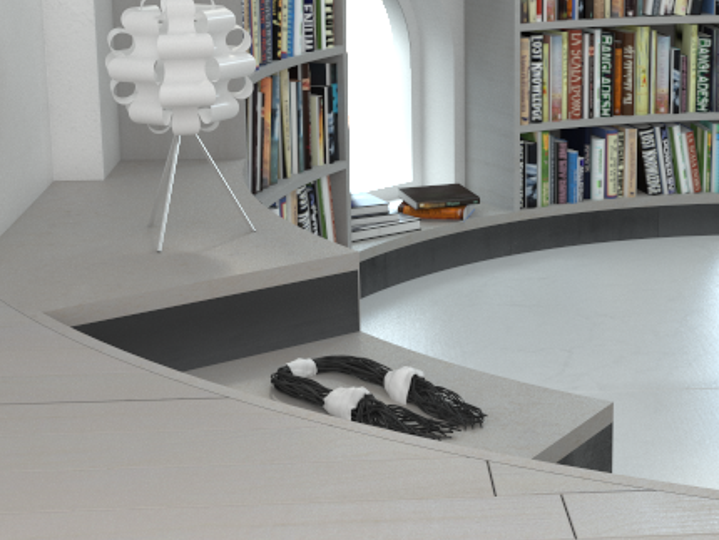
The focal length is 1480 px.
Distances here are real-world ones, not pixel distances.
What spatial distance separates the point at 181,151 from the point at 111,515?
7.75 feet

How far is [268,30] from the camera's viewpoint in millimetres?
4473

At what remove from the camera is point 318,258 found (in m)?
3.06

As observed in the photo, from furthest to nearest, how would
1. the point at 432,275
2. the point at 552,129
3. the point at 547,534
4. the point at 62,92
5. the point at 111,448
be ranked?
the point at 552,129
the point at 432,275
the point at 62,92
the point at 111,448
the point at 547,534

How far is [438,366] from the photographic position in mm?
2908

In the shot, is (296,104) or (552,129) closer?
(296,104)

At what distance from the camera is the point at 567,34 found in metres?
5.72

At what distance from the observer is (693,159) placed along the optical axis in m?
5.96

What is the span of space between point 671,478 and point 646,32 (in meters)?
2.62

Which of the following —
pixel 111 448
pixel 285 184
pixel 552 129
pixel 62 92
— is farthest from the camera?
pixel 552 129

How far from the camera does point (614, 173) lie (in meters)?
5.90

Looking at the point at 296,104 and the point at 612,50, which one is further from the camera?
the point at 612,50

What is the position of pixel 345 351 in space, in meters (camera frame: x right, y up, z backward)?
(-0.03, -0.16, -3.02)

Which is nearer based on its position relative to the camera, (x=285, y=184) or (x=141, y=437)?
(x=141, y=437)

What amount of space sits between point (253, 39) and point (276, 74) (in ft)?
1.24

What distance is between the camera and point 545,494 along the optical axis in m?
1.89

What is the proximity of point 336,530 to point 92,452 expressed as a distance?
434 millimetres

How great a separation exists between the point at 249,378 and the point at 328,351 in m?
0.21

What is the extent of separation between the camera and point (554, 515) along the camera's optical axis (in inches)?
71.7

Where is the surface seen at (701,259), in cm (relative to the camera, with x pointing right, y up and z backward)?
(132, 4, -564)

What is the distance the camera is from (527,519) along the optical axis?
182cm

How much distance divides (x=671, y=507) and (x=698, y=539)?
92mm

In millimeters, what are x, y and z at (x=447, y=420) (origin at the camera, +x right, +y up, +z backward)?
(155, -263, -2609)
